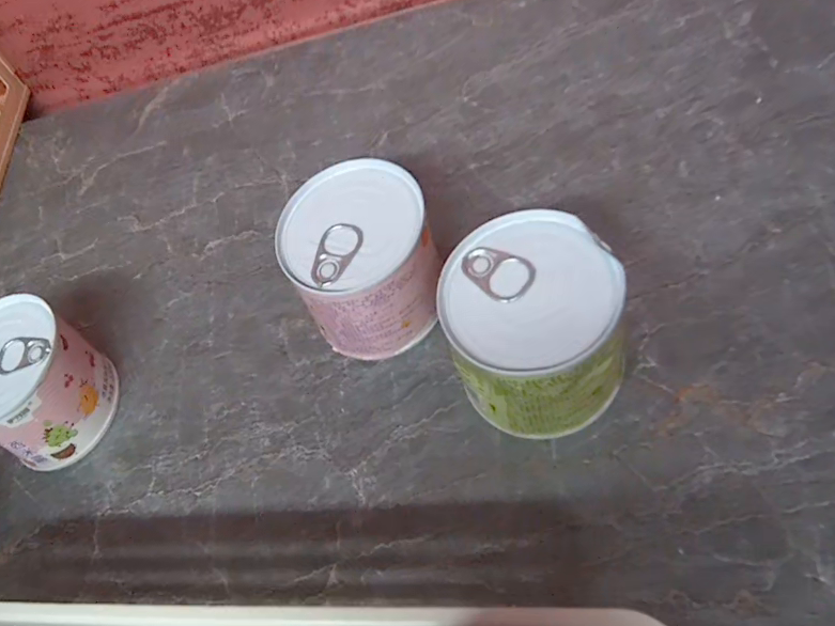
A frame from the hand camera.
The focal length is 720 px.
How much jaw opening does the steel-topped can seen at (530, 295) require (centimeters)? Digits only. 7.0
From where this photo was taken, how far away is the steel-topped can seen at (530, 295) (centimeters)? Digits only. 29.8
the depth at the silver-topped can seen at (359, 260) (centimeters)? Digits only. 33.9
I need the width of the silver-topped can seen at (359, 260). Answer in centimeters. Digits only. 7.0
